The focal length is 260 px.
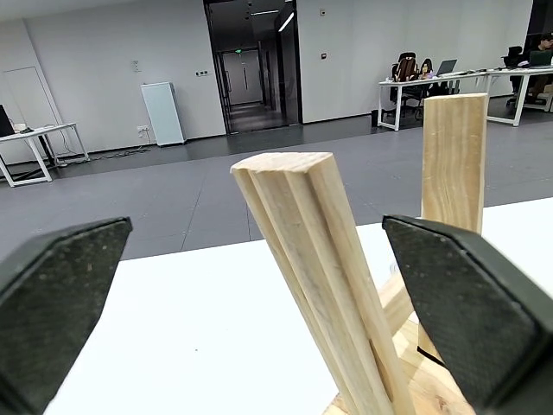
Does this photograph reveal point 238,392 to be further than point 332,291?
Yes

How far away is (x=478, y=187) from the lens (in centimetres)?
15.5

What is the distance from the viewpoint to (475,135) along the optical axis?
144 mm

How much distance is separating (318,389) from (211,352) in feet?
0.42

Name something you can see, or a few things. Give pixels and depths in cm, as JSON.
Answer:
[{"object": "slanted leg", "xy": [301, 225], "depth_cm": 9.2}]

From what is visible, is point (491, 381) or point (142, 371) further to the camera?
point (142, 371)

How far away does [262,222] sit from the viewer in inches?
4.16

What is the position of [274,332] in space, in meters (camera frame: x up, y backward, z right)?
(-0.138, -0.317, 0.000)

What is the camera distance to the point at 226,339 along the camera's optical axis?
12.44 inches

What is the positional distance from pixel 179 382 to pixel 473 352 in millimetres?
294

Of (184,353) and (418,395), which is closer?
(418,395)

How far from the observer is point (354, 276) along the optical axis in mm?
102

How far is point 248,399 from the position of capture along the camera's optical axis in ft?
0.81

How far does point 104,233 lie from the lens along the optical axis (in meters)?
0.08

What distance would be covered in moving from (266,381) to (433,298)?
0.791 ft

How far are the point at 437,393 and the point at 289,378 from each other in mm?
129

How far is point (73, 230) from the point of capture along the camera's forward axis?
6.9 cm

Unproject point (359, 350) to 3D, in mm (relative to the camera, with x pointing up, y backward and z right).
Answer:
(-60, -119, 39)
